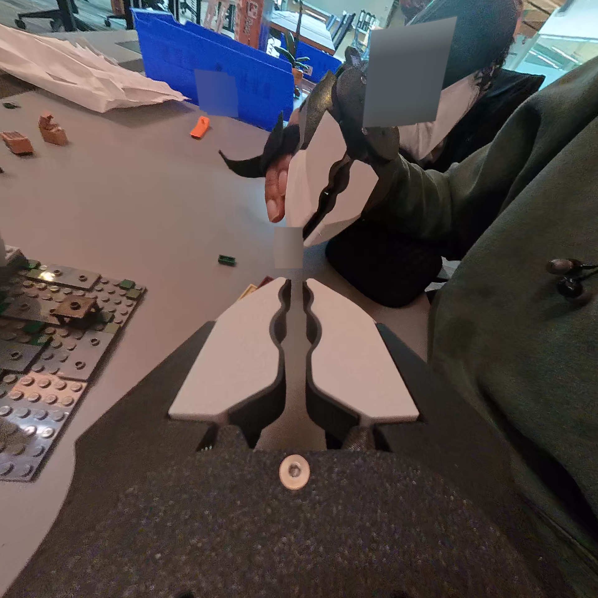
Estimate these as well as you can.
[request] Can you tell how far point (249, 258) is from the camera? (in cm) Roughly is fine. Tell me briefly.
[reply] 27 centimetres from the camera.
[request] Tell me the distance between point (304, 31) and the desk at (129, 200). (in cm) Roughly is fine. Tell me briefly.
[reply] About 281 centimetres, straight-line.
[request] distance the studded baseplate at (48, 365) and the paper at (74, 74)
(in cm) Roughly is fine. Tell me briefly.
[reply] approx 44 centimetres
[request] Is point (98, 159) in front of the studded baseplate at (48, 365), as seen from the camera?
[reply] no
[request] Which sits further from the lens, the desk at (129, 200) or the paper at (74, 74)? Answer in a sentence.
[reply] I think the paper.
[request] What distance is point (12, 576) from the camera at? (in cm) Roughly is fine. Answer in a sentence.
[reply] I'd say 10 centimetres.
